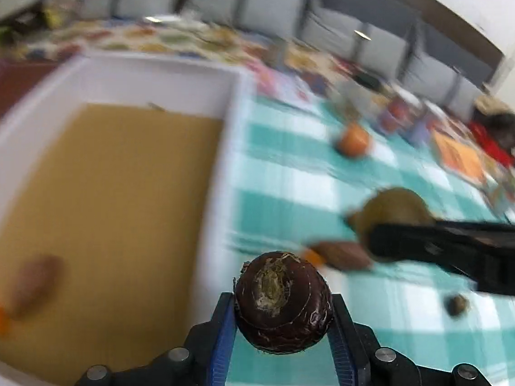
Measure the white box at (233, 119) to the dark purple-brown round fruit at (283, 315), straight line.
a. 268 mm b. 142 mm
a
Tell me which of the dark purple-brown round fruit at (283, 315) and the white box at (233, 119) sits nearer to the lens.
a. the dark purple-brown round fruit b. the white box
a
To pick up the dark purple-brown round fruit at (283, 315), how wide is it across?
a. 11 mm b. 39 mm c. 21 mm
b
